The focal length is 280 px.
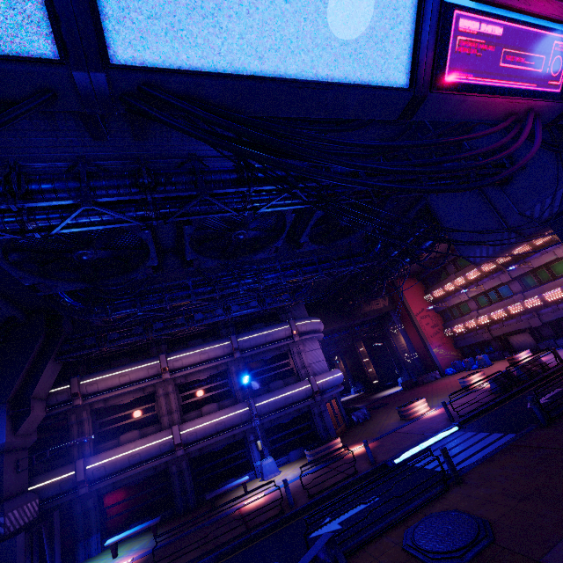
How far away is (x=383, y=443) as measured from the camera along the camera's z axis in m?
16.1

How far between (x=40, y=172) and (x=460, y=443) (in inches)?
758

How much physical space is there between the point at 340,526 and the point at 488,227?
15343 millimetres

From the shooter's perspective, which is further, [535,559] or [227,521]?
[227,521]

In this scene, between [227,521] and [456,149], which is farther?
[227,521]

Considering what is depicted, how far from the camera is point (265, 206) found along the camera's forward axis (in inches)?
321

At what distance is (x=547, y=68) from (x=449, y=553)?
10914 mm

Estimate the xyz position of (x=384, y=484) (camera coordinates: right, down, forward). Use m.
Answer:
(4.24, 8.31, 11.54)

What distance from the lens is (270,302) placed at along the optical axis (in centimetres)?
2033

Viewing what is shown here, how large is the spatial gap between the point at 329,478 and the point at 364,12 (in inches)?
611

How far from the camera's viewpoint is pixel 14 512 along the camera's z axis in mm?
12445

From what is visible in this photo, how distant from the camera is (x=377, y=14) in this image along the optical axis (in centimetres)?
425

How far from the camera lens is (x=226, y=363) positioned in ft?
68.7

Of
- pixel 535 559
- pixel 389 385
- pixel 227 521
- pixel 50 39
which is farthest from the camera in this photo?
pixel 389 385

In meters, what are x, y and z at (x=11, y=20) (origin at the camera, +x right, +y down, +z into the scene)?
(-2.69, -2.60, 2.81)

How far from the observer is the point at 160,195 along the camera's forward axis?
21.8 feet

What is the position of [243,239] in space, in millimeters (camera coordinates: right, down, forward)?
(-1798, -1963, 13227)

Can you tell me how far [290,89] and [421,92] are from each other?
251 centimetres

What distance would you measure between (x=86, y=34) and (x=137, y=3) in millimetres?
685

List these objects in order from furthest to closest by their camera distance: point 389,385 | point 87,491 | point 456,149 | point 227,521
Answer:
point 389,385
point 87,491
point 227,521
point 456,149

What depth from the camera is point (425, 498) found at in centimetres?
908

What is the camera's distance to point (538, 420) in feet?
40.2
